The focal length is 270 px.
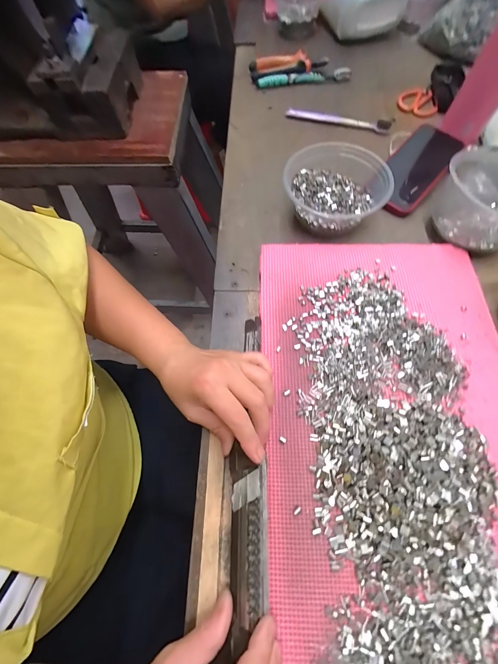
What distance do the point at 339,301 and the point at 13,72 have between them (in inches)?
26.99

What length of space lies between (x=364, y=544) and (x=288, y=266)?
0.294 meters

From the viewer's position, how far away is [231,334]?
0.339 m

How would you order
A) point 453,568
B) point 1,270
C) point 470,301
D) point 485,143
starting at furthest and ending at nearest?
point 485,143 > point 470,301 > point 453,568 > point 1,270

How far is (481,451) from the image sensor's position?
254 mm

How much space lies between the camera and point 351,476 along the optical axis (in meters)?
0.245

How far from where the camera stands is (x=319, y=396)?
0.912 ft

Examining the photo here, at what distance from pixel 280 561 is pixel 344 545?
0.057 metres

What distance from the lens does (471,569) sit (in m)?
0.217

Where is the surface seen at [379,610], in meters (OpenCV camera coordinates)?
(0.104, 0.221, 0.211)

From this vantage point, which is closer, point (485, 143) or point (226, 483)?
point (226, 483)

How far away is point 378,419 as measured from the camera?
258mm

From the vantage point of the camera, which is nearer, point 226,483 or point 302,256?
point 226,483

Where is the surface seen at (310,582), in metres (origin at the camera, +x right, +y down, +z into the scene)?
(0.052, 0.211, 0.222)

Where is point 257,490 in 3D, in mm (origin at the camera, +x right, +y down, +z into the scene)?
(8, 142, 238)

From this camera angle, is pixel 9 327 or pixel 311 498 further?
pixel 311 498

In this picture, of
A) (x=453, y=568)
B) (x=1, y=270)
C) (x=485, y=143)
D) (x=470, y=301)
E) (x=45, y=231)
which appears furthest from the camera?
(x=485, y=143)

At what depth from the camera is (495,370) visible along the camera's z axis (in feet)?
0.949

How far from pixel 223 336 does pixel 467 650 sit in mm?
337

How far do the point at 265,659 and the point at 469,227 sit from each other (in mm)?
483

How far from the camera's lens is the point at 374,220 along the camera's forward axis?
383 millimetres

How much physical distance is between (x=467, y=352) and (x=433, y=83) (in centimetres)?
53.1

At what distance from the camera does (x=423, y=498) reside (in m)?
0.219
